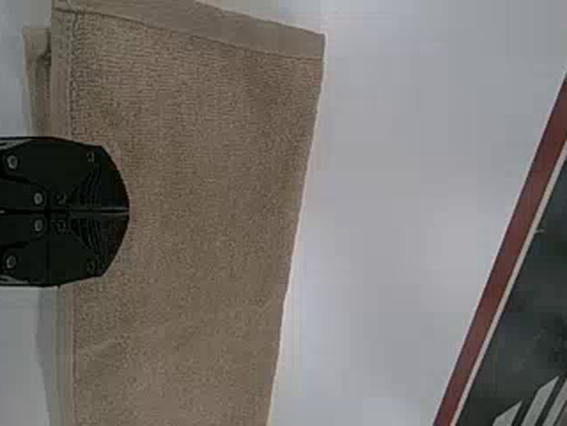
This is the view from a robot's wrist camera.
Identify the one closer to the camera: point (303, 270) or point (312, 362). point (303, 270)
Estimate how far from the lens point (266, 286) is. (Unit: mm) around 295 millimeters
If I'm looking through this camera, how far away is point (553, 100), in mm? around 472 millimeters
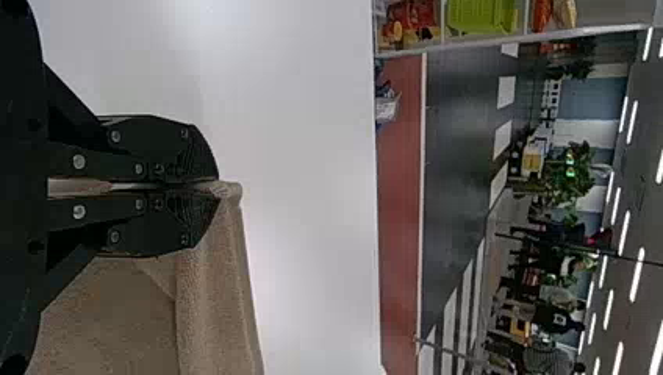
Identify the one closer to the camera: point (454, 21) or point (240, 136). point (240, 136)
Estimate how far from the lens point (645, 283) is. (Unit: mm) around 6189 millimeters
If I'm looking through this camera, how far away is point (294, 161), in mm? around 406 millimeters
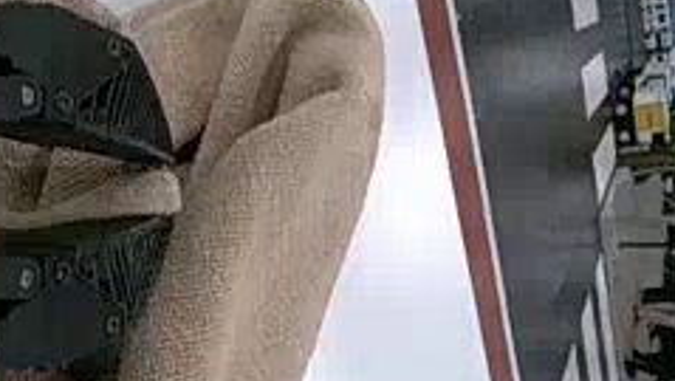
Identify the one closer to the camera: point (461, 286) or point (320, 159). point (320, 159)
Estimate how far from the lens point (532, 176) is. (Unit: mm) around 4073 millimeters
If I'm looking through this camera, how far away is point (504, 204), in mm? around 3487 millimeters
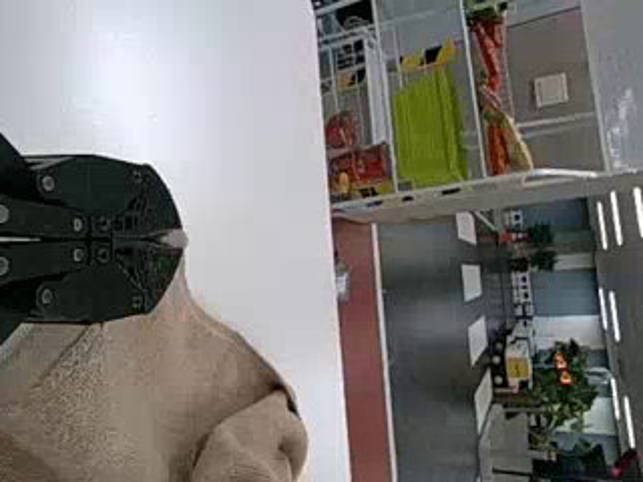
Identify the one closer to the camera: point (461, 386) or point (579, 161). point (579, 161)
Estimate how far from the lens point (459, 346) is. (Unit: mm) around 5527 millimeters
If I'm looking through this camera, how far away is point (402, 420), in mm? around 3281 millimeters
